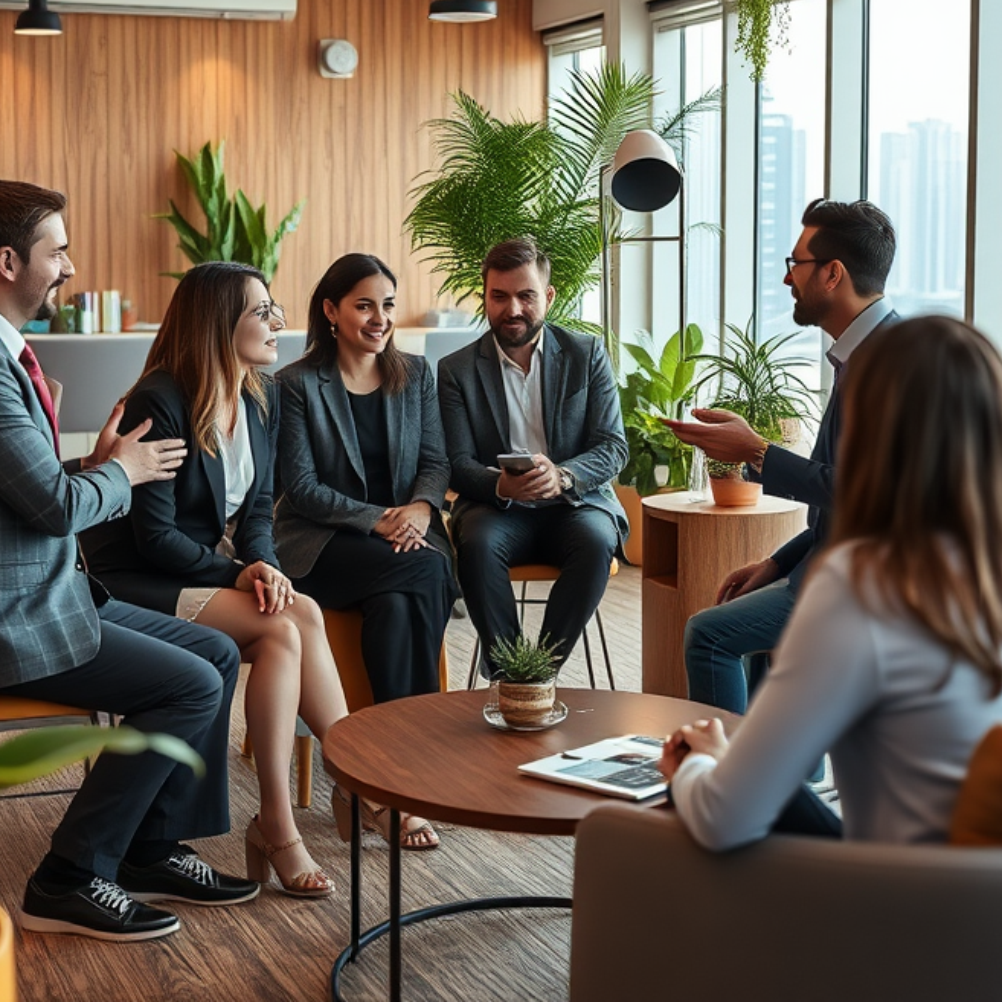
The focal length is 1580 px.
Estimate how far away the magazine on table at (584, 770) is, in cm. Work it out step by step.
Opposite edges: (522, 764), (665, 796)
Actual size ≈ 23.1 cm
Size in the image = sqrt((665 - 522)^2 + (796 - 764)^2) = 147 px
Distance = focal length * actual size / size in the image = 1580 * 23.1 / 147 = 248.3 cm
